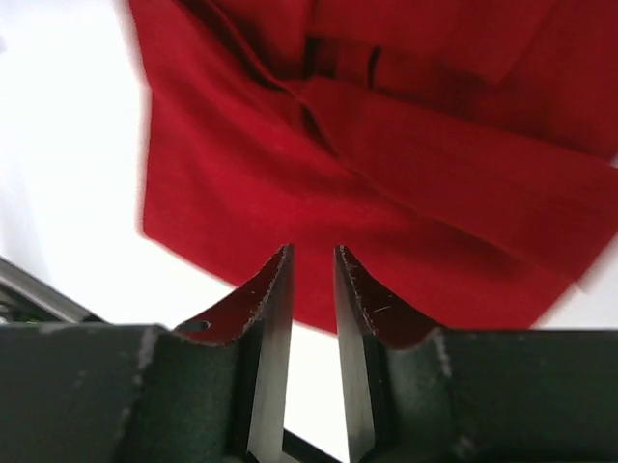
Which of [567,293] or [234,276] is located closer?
[567,293]

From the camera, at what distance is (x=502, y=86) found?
0.156 m

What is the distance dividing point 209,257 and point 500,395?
0.244 meters

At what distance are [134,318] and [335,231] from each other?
24.8 cm

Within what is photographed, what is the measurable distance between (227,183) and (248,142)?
0.101 feet

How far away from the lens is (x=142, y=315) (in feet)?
1.139

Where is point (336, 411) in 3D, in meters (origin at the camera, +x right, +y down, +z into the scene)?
(0.017, 0.129, 0.272)

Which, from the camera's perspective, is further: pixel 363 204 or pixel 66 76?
pixel 66 76

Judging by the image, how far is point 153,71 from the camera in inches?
8.80

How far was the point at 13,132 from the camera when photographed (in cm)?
33.7

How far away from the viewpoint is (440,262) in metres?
0.188

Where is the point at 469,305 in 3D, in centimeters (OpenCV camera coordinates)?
(7.9, 3.6, 19.0)

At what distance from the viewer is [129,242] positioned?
31.5 cm

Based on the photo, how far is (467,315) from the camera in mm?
192

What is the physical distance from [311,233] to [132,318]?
23.5 cm

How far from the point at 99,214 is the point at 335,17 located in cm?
25.7

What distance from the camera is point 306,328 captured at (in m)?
0.255

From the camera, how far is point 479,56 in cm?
15.5

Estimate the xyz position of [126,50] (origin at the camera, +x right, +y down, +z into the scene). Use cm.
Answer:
(-12.2, -12.0, 24.3)

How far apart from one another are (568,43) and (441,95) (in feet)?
0.159

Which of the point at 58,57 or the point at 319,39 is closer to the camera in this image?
the point at 319,39
